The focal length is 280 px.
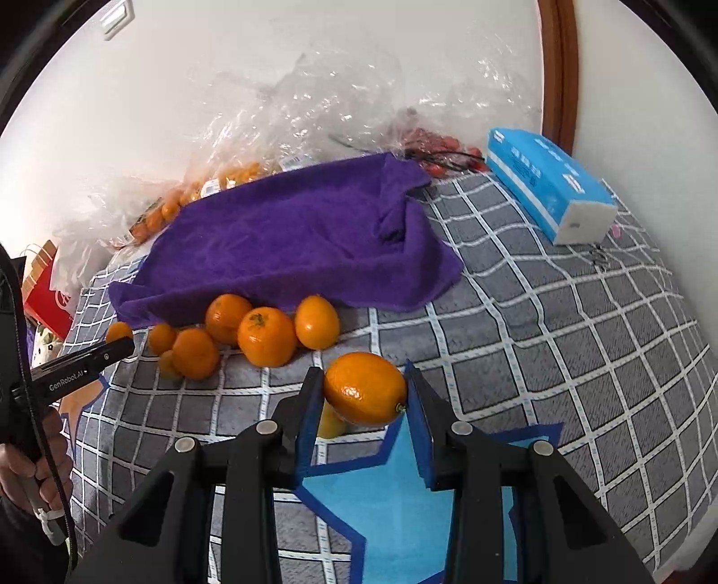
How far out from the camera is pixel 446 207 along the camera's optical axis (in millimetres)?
274

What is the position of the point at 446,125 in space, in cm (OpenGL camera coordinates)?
(12.5, 27.4, -34.1)

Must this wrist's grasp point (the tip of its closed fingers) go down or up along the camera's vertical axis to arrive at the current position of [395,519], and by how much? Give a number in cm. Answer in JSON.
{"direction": "down", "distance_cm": 7.9}

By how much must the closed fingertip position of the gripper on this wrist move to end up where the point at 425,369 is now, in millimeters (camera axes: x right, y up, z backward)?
(38, -4, -42)

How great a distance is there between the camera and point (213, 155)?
14.50 inches

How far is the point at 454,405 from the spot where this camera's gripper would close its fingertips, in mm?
64

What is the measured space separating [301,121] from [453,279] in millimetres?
295

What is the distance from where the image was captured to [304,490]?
0.433 ft

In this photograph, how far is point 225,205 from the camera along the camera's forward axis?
1.141ft

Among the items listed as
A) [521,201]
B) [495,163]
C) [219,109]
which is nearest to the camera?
[521,201]

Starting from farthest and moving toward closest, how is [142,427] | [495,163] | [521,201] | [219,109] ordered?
1. [219,109]
2. [495,163]
3. [521,201]
4. [142,427]

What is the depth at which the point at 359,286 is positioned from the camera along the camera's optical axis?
0.203 m

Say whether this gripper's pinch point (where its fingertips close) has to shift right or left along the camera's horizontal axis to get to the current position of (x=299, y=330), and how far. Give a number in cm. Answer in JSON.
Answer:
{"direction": "left", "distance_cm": 4.6}

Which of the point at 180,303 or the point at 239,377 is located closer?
the point at 239,377

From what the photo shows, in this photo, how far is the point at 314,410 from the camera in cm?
9.2

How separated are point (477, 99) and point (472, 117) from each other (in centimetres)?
3.3

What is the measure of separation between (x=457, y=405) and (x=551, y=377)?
0.067 meters

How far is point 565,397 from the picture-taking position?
135mm

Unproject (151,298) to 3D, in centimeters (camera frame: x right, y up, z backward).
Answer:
(-21.8, 0.8, -22.1)

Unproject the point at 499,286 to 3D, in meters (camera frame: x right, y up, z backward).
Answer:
(0.106, 0.015, -0.199)

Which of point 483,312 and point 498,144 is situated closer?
point 483,312

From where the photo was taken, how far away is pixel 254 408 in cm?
17.7

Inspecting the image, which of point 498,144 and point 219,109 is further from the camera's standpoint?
point 219,109

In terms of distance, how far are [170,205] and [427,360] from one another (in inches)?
20.73

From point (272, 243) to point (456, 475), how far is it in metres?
0.283

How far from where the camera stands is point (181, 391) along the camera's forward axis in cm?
19.2

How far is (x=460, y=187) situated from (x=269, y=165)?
26.6cm
